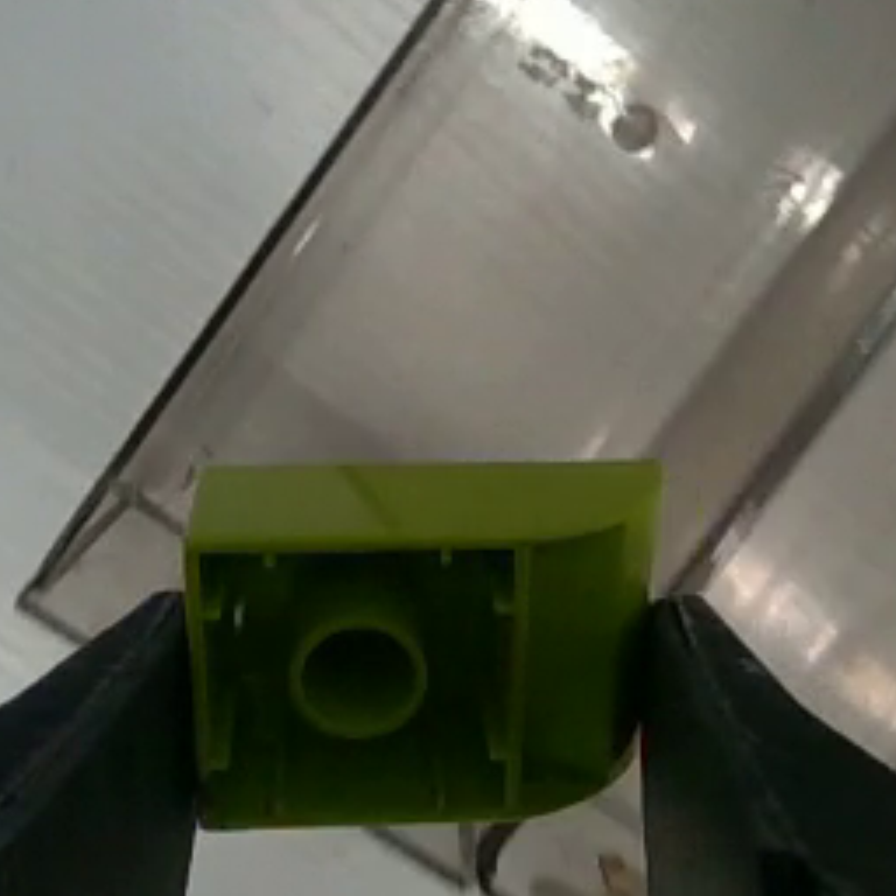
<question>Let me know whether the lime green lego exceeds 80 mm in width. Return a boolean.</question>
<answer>False</answer>
